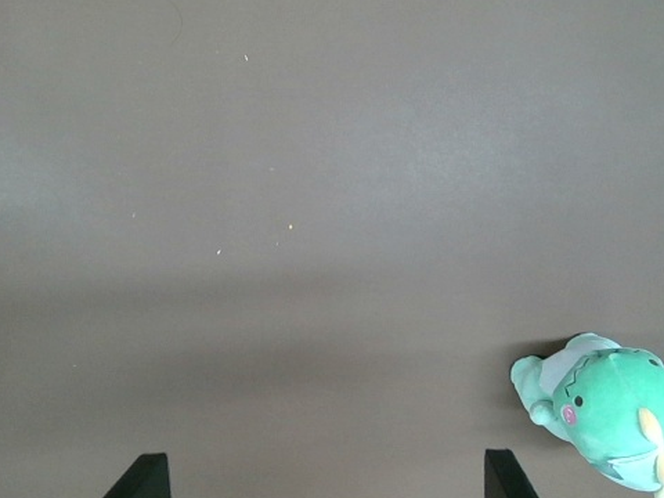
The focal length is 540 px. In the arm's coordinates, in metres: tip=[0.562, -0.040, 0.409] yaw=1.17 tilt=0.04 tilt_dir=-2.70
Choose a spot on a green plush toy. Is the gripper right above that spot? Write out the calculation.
Green plush toy: pixel (610, 399)
Spot straight below the gripper: (360, 287)
Gap right in the image: about 0.197 m
Gap up in the image: about -0.068 m
Image right, in the arm's axes = (cos(yaw), sin(yaw)) = (cos(1.17), sin(1.17)) = (0.390, 0.921)
Image up, in the arm's axes = (-sin(yaw), cos(yaw)) = (-0.921, 0.390)
Move = gap right * image right + gap up * image up = 0.197 * (0.390, 0.921) + (-0.068) * (-0.921, 0.390) = (0.139, 0.155) m
Goal = tip + move = (0.562, -0.040) + (0.139, 0.155) = (0.701, 0.115) m
Length of the move = sqrt(0.139^2 + 0.155^2) = 0.208 m
Lined up (within 0.02 m)? 0.208 >= 0.02, so no
